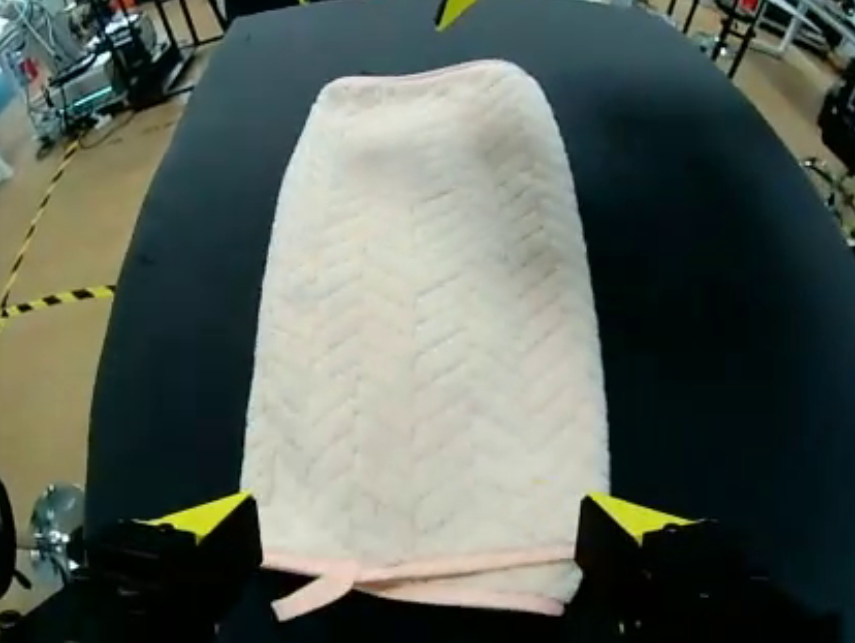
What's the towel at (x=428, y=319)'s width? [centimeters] ~17.8 cm
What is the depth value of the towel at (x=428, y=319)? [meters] ~0.217 m
